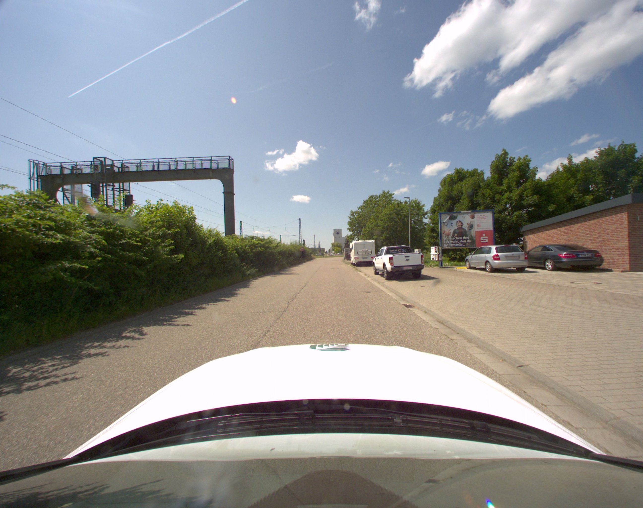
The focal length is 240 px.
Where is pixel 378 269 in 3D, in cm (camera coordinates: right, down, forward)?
(339, 105, 1544)

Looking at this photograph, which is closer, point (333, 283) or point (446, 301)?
point (446, 301)

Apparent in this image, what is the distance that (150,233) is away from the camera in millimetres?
8037

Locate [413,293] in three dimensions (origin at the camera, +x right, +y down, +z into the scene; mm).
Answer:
(3138, 1430, 8619)

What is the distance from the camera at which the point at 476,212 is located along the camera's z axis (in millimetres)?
18135

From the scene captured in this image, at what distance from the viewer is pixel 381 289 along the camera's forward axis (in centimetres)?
1002

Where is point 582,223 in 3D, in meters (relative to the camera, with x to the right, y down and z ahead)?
(13.79, -1.53, 12.92)

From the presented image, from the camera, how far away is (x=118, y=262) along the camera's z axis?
5.93 meters

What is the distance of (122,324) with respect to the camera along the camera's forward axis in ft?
17.4

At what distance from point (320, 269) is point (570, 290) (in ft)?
57.2

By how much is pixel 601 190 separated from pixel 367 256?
18.4 metres

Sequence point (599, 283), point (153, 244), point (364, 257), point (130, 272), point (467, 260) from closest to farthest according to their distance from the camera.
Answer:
1. point (130, 272)
2. point (153, 244)
3. point (599, 283)
4. point (467, 260)
5. point (364, 257)

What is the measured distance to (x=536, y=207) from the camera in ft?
61.2

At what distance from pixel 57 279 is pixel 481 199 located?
2435 centimetres

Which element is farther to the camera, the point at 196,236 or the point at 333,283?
the point at 333,283

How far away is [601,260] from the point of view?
11.2 meters

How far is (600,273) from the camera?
415 inches

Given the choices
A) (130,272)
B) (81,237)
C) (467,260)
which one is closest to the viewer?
(81,237)

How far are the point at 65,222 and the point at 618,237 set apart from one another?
784 inches

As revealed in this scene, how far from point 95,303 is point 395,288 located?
30.8 feet

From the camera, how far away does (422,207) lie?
3291 cm

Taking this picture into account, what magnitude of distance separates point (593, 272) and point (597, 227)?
2753mm

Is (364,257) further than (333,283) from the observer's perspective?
Yes
